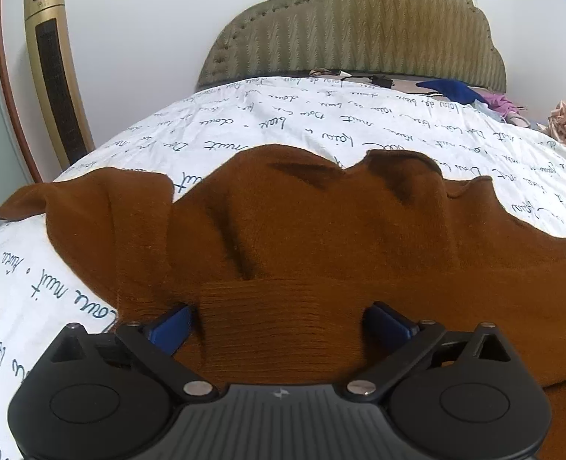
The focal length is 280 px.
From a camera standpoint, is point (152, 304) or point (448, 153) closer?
point (152, 304)

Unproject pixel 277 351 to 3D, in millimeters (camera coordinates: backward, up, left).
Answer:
(-112, -52, 2)

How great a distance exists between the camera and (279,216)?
0.568 ft

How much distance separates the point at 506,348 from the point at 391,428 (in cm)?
5.9

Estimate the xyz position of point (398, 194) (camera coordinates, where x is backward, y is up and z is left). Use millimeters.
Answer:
(-207, 29, -91)

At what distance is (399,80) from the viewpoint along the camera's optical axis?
946 millimetres

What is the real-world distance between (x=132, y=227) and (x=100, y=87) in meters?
0.937

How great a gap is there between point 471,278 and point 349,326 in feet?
0.297

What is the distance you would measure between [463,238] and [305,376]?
0.493ft

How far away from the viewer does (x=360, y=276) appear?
149mm

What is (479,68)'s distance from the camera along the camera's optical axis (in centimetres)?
119.4

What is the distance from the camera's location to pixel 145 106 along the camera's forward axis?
33.34 inches

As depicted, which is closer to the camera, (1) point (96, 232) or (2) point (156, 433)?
(2) point (156, 433)

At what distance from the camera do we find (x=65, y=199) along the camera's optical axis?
19.0 centimetres

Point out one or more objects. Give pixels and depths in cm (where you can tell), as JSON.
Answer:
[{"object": "gold tower heater", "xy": [57, 78]}, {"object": "olive padded headboard", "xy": [358, 33], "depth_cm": 89.8}, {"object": "brown knit garment", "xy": [314, 230], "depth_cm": 17.1}, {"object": "white bedsheet", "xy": [247, 119], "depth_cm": 33.3}]

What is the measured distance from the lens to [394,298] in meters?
0.136

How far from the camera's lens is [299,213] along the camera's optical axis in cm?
18.1

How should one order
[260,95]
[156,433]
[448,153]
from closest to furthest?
1. [156,433]
2. [448,153]
3. [260,95]
